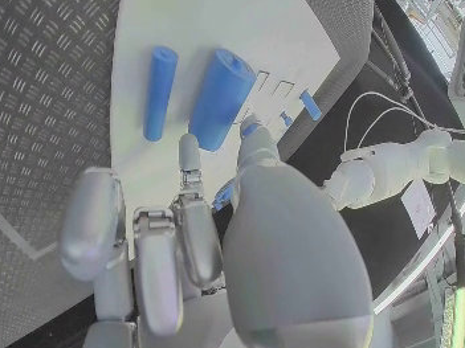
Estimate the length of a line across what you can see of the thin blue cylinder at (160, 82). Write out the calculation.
Real span ≈ 4.9 cm
Opposite edges: (152, 141), (165, 48)
Span in the image = √((165 − 152)² + (141 − 48)²) = 94 px
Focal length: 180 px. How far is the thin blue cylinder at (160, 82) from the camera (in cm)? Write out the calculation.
Distance from the camera = focal length × real span ÷ span in the image = 180 × 4.9 ÷ 94 = 9.4 cm
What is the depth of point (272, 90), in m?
0.173
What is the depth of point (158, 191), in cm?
19.4
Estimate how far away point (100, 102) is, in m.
0.084
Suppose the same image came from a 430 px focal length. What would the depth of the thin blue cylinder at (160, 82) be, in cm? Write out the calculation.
Distance from the camera = focal length × real span ÷ span in the image = 430 × 4.9 ÷ 94 = 22.4 cm
